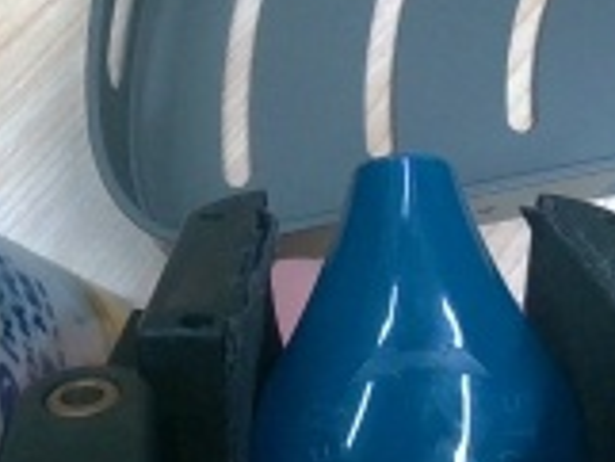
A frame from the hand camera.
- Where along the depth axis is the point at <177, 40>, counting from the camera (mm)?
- It's roughly 242 mm from the lens.
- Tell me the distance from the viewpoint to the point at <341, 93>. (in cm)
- 23.7 cm from the camera.
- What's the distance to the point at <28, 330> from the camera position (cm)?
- About 11.8 cm from the camera.
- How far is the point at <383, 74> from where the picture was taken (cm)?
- About 23.8 cm from the camera.
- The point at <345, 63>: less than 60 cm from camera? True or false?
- True
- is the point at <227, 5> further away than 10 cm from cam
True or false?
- True
